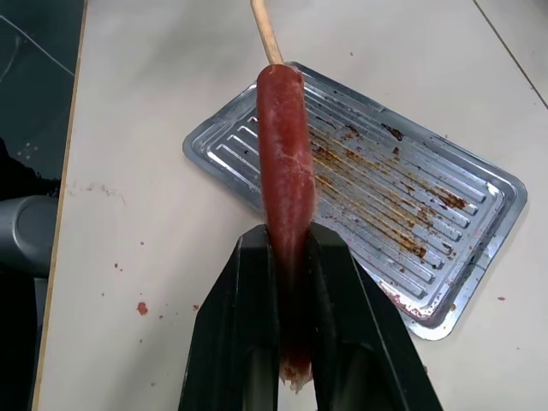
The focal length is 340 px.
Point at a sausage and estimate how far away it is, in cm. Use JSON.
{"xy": [288, 188], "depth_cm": 8.8}
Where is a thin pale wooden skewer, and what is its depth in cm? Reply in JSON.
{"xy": [263, 17], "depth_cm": 12.3}
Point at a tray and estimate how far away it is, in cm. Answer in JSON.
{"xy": [425, 213], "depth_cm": 23.5}
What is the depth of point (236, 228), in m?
0.240
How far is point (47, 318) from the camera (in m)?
0.218
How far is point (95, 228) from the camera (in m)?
0.245
